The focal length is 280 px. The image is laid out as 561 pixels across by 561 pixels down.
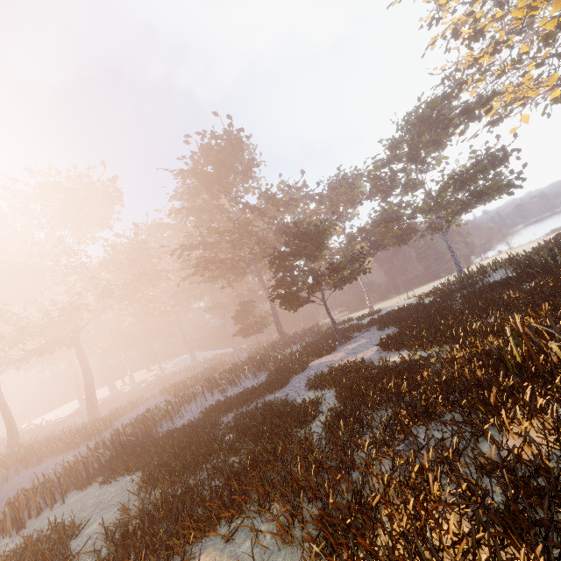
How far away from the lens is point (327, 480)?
5020 millimetres

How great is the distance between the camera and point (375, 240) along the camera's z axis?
36125 millimetres

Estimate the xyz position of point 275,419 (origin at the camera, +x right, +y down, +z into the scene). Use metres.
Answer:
(-0.15, 4.39, 8.87)

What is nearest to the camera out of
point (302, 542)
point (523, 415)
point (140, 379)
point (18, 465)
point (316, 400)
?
point (302, 542)

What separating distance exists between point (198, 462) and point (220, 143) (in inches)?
1217

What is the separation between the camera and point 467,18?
26969 millimetres

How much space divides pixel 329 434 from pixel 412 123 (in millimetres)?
31131

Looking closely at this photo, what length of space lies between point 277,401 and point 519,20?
30795 millimetres

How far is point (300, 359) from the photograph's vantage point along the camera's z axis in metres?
17.6

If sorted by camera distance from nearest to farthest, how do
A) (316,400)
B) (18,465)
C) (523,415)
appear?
(523,415) → (316,400) → (18,465)

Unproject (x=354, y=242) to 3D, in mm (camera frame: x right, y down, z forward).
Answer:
(9803, -5047, 37125)

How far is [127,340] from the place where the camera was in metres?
60.5

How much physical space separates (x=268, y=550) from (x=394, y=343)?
9.65m

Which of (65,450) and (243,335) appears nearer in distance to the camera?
(65,450)

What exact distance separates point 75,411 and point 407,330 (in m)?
64.1

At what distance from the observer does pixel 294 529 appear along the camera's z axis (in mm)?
4387

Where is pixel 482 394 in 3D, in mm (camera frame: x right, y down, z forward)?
(4052, 2294, 5625)

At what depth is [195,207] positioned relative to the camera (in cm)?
3438

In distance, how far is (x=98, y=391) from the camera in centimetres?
7912

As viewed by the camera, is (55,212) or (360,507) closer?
(360,507)

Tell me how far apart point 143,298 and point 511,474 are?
55.8m

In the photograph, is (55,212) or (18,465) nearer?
(18,465)

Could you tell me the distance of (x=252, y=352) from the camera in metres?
41.3
